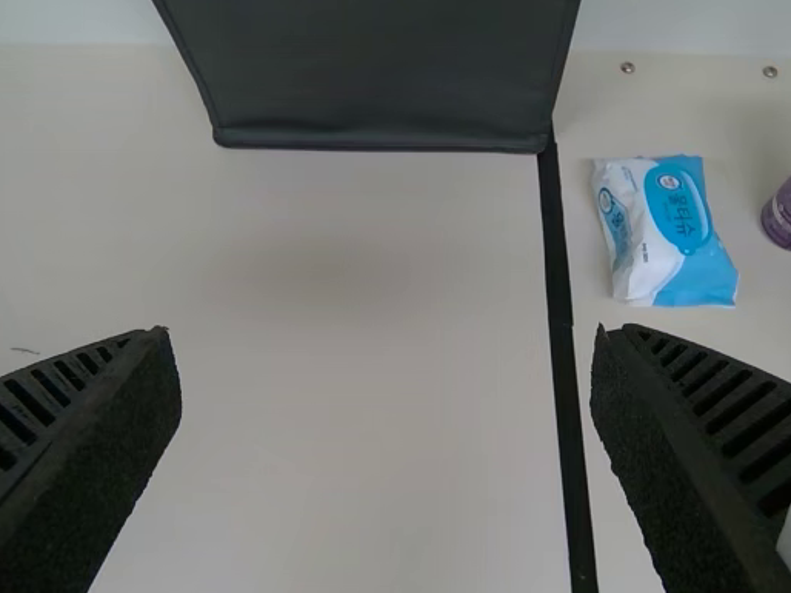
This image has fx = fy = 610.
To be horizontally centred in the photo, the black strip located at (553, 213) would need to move left.
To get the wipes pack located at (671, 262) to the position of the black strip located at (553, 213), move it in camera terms 7 centimetres to the left, 5 centimetres up and 8 centimetres forward.
